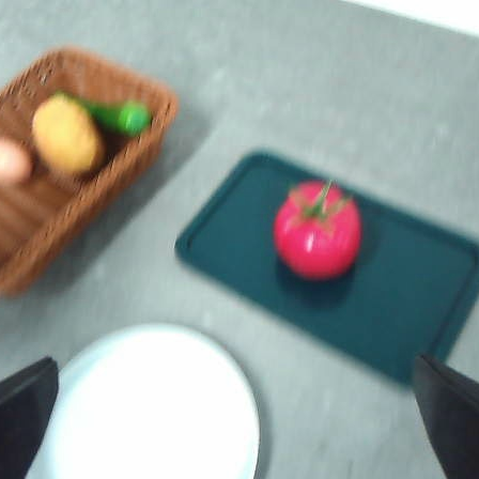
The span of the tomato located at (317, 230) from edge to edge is 74 millimetres.
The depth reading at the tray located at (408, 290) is 434 millimetres.
